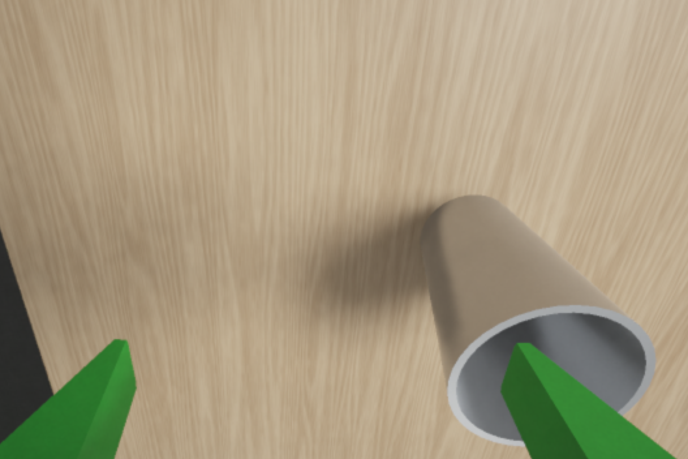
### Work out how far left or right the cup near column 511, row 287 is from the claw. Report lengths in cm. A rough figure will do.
7 centimetres right.

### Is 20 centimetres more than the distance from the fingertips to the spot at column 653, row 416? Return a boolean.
False

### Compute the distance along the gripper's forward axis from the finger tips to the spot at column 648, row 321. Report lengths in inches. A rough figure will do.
~5 inches.

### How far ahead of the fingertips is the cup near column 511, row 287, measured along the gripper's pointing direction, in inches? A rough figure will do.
~2 inches.

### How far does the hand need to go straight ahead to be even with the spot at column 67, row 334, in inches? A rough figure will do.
~6 inches.

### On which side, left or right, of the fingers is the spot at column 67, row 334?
Left.

